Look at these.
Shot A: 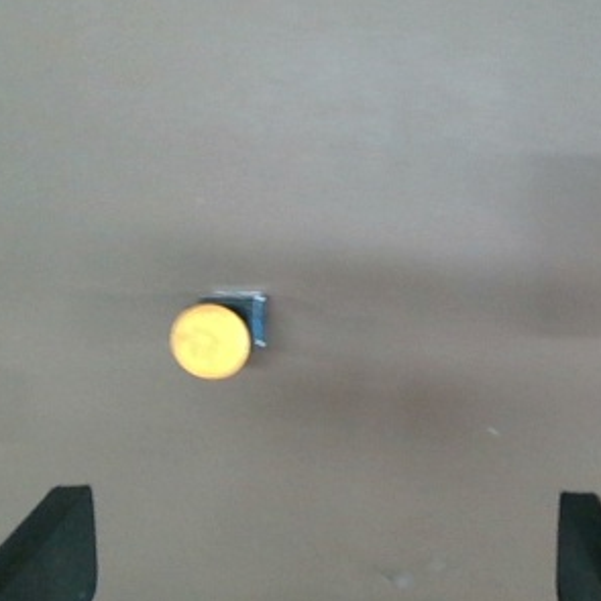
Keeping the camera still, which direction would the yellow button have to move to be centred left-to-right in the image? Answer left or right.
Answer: right
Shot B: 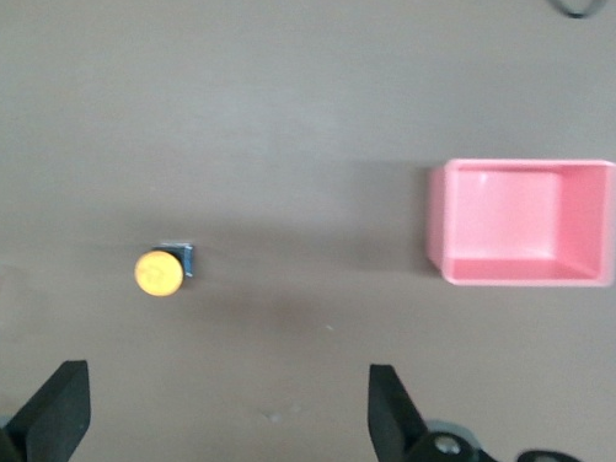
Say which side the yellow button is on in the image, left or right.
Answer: left
